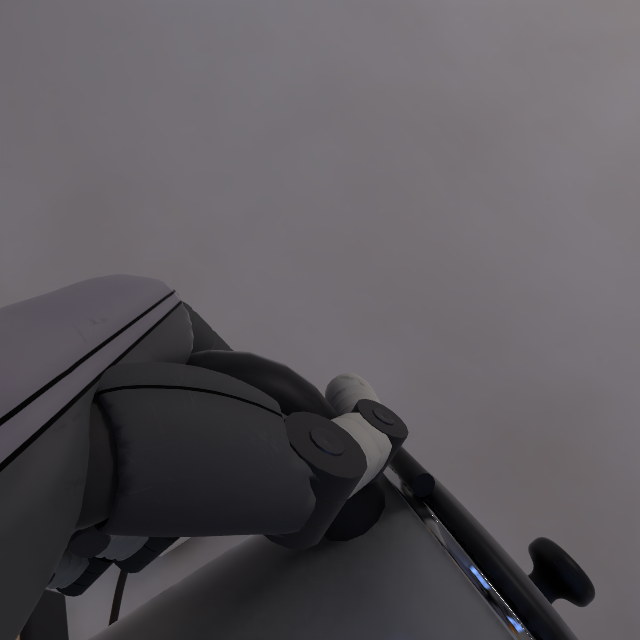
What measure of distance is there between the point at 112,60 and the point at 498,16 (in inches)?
18.15

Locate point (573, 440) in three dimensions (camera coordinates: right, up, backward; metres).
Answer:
(0.258, -0.123, -0.463)

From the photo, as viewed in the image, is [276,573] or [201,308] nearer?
[276,573]

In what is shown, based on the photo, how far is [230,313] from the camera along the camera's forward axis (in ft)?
1.547

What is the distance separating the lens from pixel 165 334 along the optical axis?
0.333 ft

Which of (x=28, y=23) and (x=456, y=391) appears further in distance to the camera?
(x=28, y=23)

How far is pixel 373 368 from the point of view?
46.8 cm

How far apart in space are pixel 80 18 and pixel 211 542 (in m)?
0.595

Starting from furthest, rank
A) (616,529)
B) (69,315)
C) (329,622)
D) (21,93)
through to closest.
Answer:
(21,93)
(616,529)
(329,622)
(69,315)

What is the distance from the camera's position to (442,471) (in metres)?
0.452

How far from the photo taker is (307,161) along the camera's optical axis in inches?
19.95

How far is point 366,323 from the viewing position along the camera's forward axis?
47.6 cm

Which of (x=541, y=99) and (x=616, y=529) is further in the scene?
(x=541, y=99)

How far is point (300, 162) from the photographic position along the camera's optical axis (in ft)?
1.660

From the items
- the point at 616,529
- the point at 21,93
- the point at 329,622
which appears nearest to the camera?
the point at 329,622

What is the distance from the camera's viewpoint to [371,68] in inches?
20.93

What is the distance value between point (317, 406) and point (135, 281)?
57mm

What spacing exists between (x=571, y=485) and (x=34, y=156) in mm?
660

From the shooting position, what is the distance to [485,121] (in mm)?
525

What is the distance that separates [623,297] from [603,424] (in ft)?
0.459

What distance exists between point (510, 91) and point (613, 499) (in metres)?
0.460

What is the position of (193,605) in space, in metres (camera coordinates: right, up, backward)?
(-0.038, -0.086, -0.136)

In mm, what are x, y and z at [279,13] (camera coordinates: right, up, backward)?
(-48, 364, -540)
